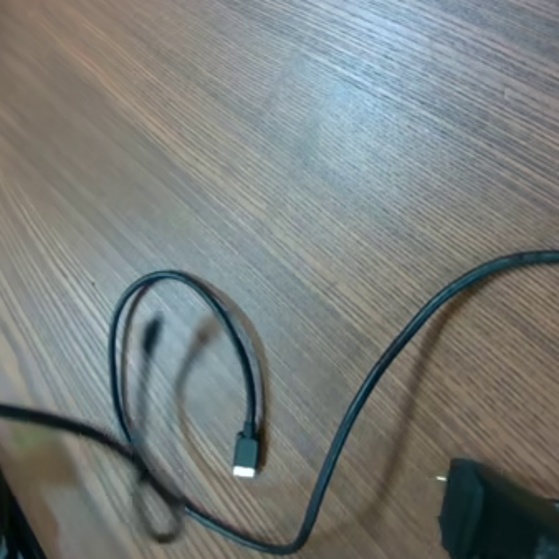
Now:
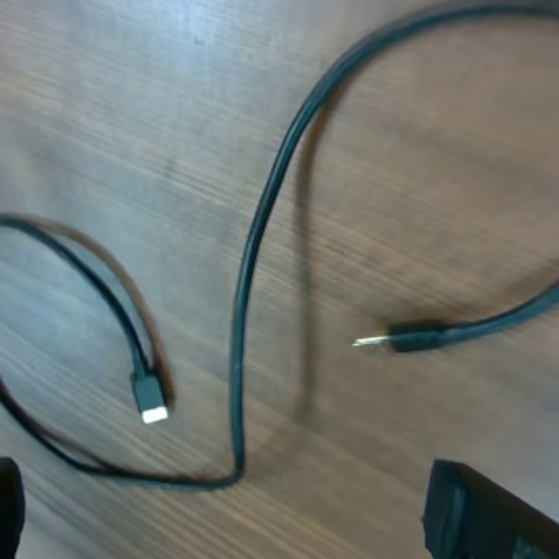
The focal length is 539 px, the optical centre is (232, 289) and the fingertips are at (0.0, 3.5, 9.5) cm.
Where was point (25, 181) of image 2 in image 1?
[213, 256]
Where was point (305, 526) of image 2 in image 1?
out of view
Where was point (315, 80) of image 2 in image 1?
[466, 269]
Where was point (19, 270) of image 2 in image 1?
[178, 318]
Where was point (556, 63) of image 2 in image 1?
out of view
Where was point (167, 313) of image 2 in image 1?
[285, 395]
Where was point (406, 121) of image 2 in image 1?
[528, 322]
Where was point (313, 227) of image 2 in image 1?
[428, 374]
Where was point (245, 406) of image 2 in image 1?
[324, 495]
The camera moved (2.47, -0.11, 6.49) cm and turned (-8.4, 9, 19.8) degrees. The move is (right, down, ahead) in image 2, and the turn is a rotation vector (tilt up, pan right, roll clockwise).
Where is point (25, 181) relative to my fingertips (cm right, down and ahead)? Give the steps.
Match in image 1: (213, 256)
Lens distortion: small
Corrected for the turn = (213, 256) rotated by (8.4, -9, -19.8) degrees = (103, 199)
Disparity in x = 103 - 25 = 78 px
Pixels from centre = 103 - 232 = -129 px
Depth = (focal length × move right - pixels from centre × move ahead) / disparity = (539 × 2.47 - (-129) × 6.49) / 78 = (1331.33 - (-837.21)) / 78 = 2168.54 / 78 = 27.8 cm
Right of the camera = (x - centre x) × depth / focal length = (25 - 232) × 27.8 / 539 = -10.7 cm
Down from the camera = (y - centre y) × depth / focal length = (181 - 289) × 27.8 / 539 = -5.6 cm
Offset = (right, down, depth) - fingertips = (-10.7, -5.6, 27.8) - (0.0, 3.5, 9.5) = (-10.7, -9.1, 18.3) cm
Between the fingers? no
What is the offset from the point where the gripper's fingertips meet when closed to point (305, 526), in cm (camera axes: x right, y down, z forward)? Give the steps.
Match in image 1: out of view, so can't triangulate
Depth by eye ≈ 26.6 cm
Right of the camera = (x - centre x) × depth / focal length = (305 - 232) × 26.6 / 539 = 3.6 cm
Down from the camera = (y - centre y) × depth / focal length = (526 - 289) × 26.6 / 539 = 11.7 cm
Offset = (right, down, depth) - fingertips = (3.6, 11.7, 26.6) - (0.0, 3.5, 9.5) = (3.6, 8.2, 17.1) cm
Between the fingers? no
